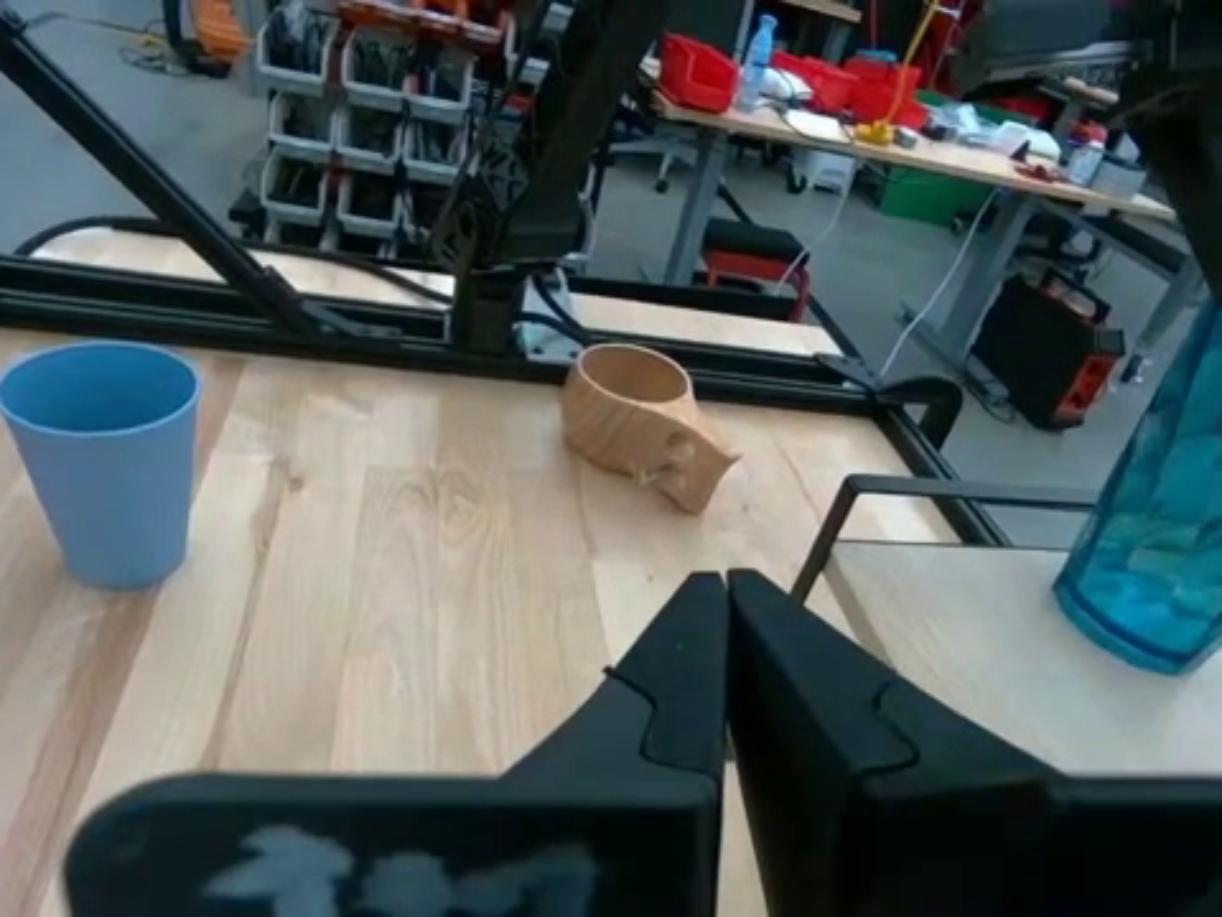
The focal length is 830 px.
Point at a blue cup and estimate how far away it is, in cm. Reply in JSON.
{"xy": [95, 398], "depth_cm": 40.7}
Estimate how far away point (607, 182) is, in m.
3.92
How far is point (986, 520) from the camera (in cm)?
62.6
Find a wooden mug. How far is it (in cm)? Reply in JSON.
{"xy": [640, 431], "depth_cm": 56.9}
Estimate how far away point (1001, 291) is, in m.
3.08
